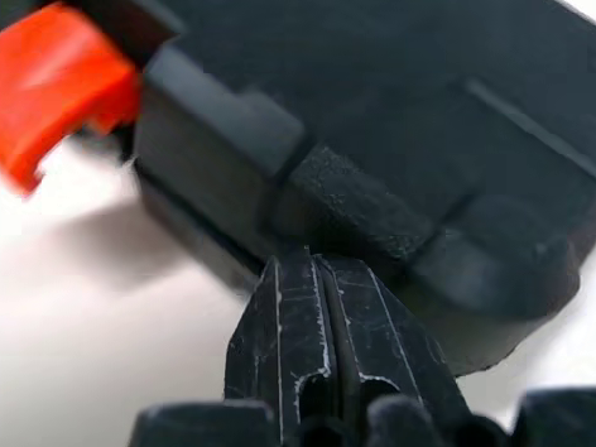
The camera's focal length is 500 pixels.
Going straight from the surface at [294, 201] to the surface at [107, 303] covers 62 millimetres.
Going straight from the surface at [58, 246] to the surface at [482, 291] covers 109 millimetres.
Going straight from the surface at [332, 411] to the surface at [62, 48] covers 97 millimetres.
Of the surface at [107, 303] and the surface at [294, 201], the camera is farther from the surface at [107, 303].
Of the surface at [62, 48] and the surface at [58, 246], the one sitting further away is the surface at [58, 246].
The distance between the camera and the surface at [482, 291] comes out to 97 millimetres.
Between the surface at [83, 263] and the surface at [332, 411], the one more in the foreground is the surface at [332, 411].
